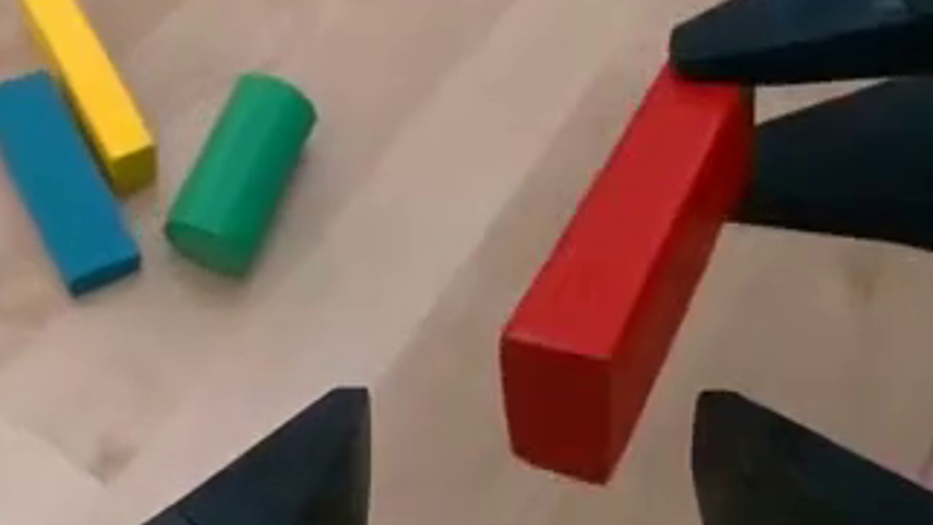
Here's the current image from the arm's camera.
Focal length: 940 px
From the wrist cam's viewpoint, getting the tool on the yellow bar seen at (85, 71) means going up.
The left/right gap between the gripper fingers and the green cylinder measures 3.0 inches to the left.
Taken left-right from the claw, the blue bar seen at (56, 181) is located 5.2 inches to the left.
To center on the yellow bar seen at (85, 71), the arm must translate left.
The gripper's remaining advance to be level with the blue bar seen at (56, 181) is 7.3 inches.
